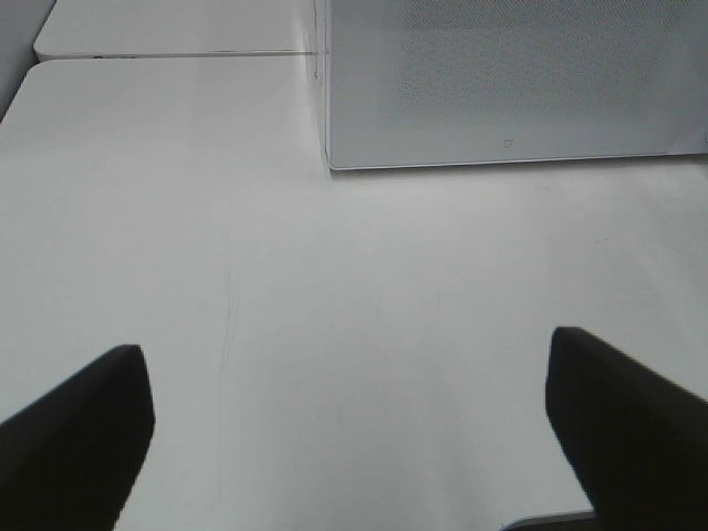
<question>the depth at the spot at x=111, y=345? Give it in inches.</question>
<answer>The spot at x=111, y=345 sits about 16.6 in away.</answer>
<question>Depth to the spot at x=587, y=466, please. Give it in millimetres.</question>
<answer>About 107 mm.</answer>
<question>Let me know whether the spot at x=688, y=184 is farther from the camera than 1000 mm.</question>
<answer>no</answer>
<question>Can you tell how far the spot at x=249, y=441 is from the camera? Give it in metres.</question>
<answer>The depth is 0.374 m.</answer>
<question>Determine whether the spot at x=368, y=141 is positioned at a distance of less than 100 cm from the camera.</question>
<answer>yes</answer>
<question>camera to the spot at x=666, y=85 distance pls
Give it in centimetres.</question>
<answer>Roughly 51.0 cm.</answer>
